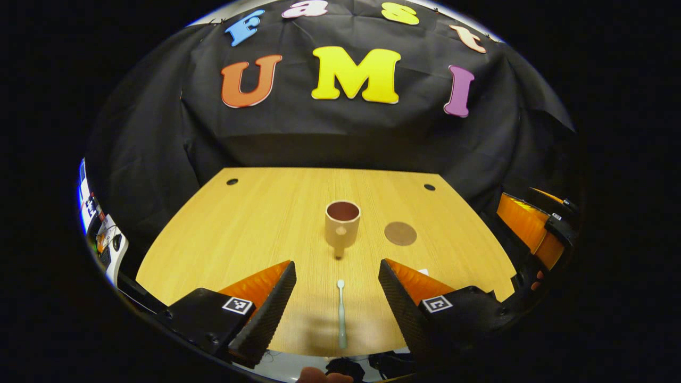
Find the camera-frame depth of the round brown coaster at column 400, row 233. 40.8 centimeters.
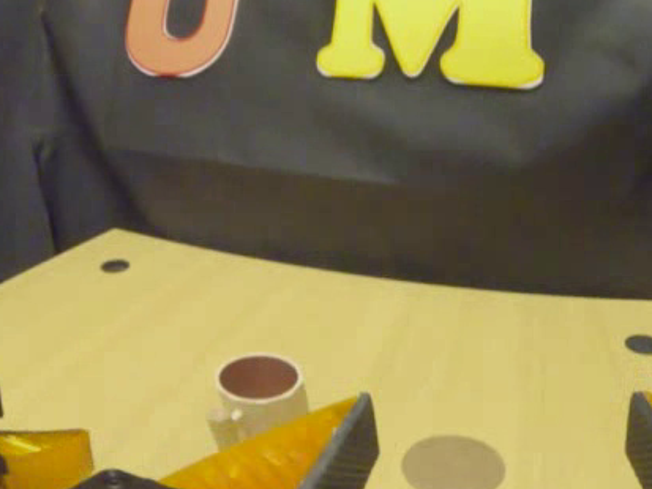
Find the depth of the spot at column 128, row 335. 63.2 centimeters.
